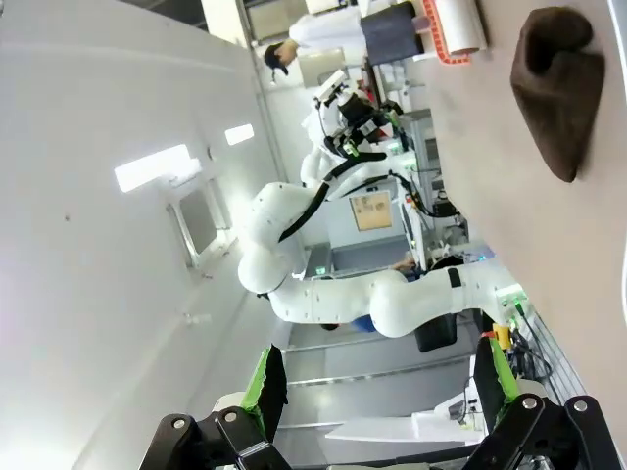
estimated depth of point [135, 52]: 237 centimetres
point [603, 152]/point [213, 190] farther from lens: point [213, 190]
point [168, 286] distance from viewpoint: 249 centimetres
